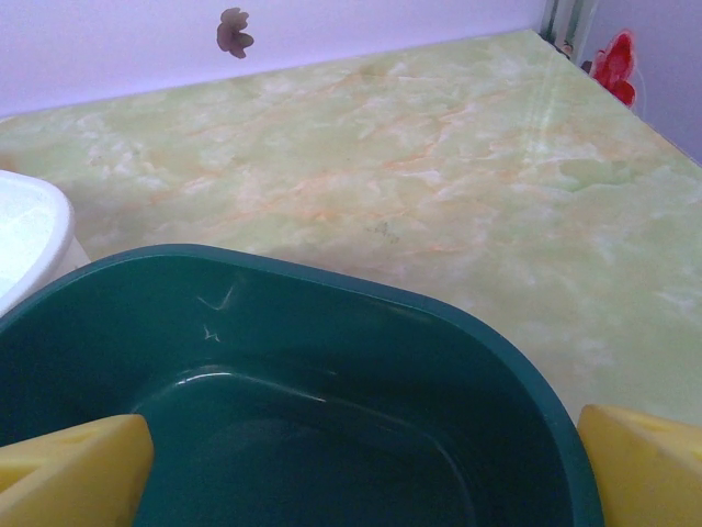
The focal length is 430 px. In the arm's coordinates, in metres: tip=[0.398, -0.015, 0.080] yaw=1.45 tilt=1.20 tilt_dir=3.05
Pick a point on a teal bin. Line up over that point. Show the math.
Teal bin: pixel (305, 395)
Where the gripper would land: (378, 509)
Gap right in the picture ≈ -0.026 m
Gap up in the picture ≈ 0.040 m
Picture right, in the arm's axes = (cos(yaw), sin(yaw)) = (cos(1.45), sin(1.45)) = (0.121, 0.993)
Picture up, in the arm's axes = (-sin(yaw), cos(yaw)) = (-0.993, 0.121)
Move = gap right * picture right + gap up * picture up = -0.026 * (0.121, 0.993) + 0.040 * (-0.993, 0.121) = (-0.043, -0.021) m
Target = tip + move = (0.398, -0.015) + (-0.043, -0.021) = (0.355, -0.036) m
Distance to move = sqrt((-0.043)^2 + (-0.021)^2) = 0.048 m
Lined up already (within 0.02 m)? 0.048 >= 0.02, so no
